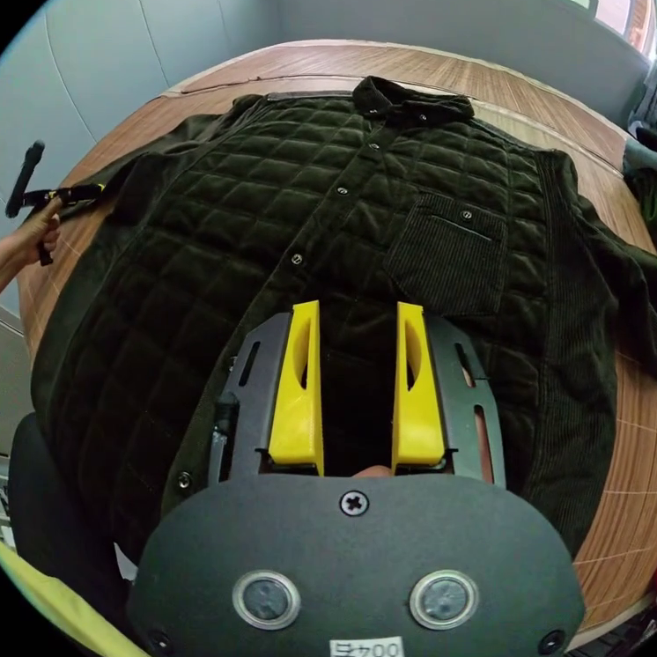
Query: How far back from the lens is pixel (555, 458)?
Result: 0.109 metres.
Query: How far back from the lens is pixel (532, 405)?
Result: 0.127 metres.
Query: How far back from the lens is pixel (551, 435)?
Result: 0.116 metres.
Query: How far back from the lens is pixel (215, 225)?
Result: 0.213 metres.
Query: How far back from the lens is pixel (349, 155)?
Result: 0.233 metres.
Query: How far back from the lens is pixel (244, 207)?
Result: 0.217 metres.
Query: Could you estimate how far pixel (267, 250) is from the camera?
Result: 0.193 metres.
